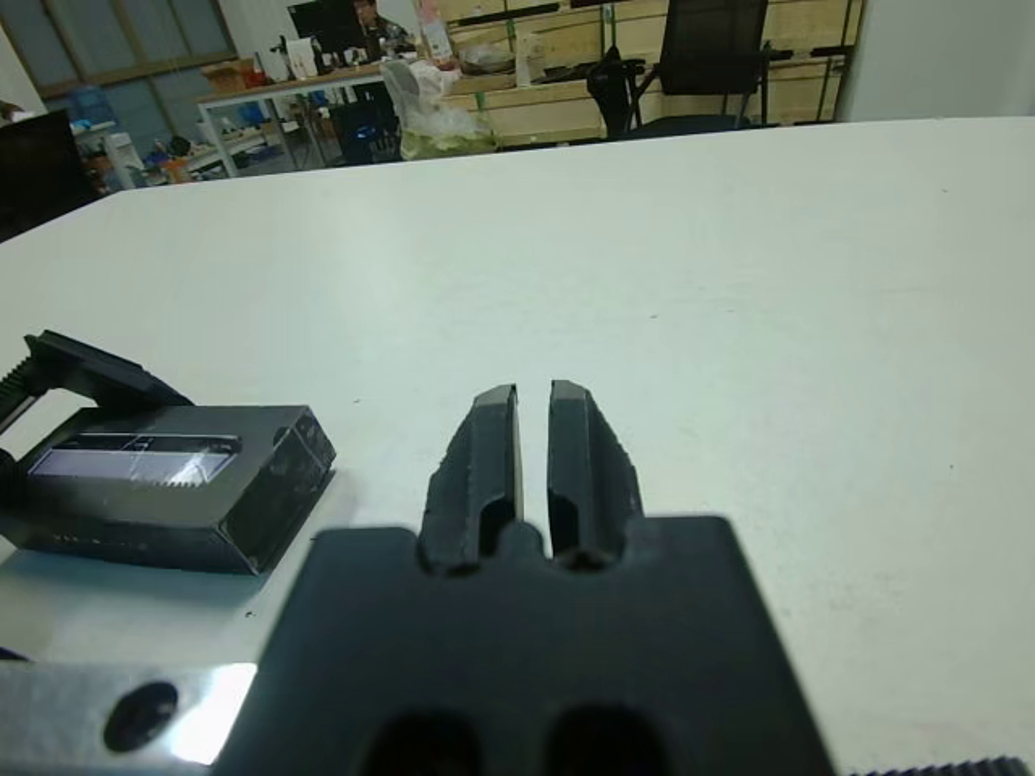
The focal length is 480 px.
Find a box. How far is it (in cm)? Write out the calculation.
Position in the image: (266, 500)
Opposite edges: (23, 489), (322, 489)
Size in pixels = 322 − 23 = 299 px
True size ≈ 10.1 cm
Depth = focal length × true size ÷ size in pixels = 480 × 10.1 ÷ 299 = 16.2 cm
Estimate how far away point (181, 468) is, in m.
0.16
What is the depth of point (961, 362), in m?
0.19
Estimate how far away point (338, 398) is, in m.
0.23
